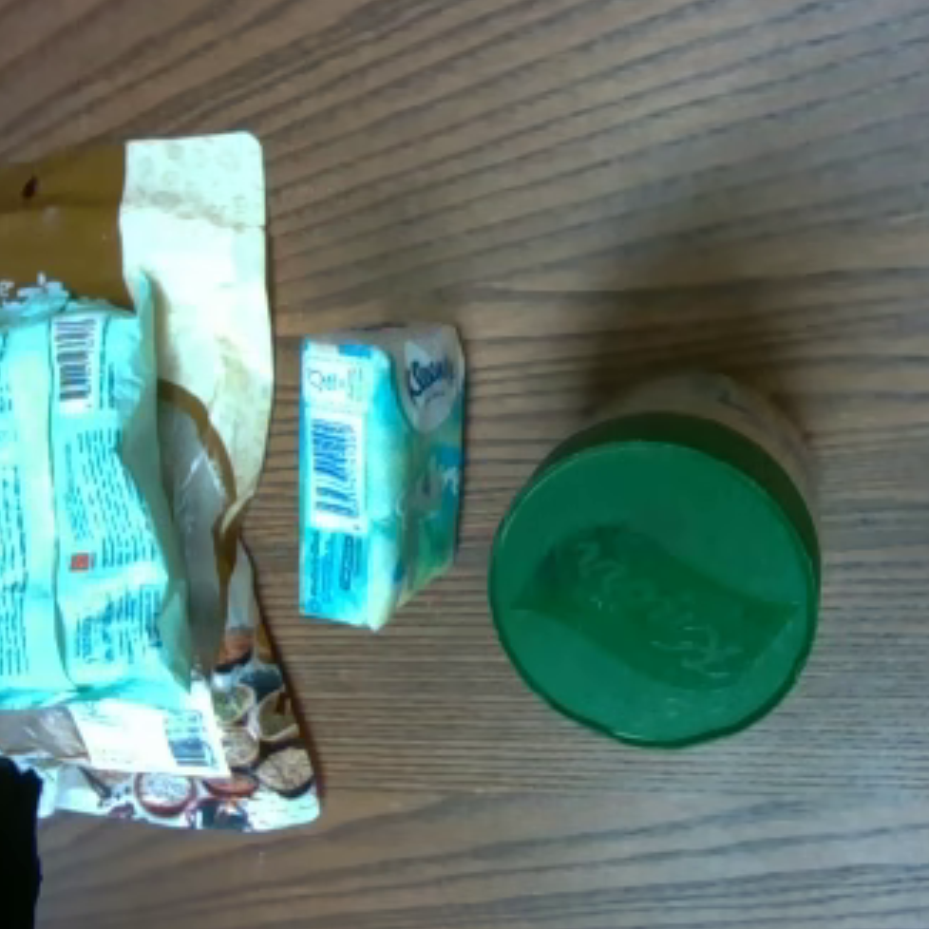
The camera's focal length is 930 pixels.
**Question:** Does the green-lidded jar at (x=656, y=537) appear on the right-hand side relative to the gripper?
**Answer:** yes

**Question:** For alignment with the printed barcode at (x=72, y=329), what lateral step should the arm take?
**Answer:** 13.1 centimeters to the left

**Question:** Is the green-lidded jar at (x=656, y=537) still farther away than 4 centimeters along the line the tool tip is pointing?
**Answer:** yes

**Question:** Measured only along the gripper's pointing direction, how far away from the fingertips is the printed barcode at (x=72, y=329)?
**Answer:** approx. 18.5 centimeters

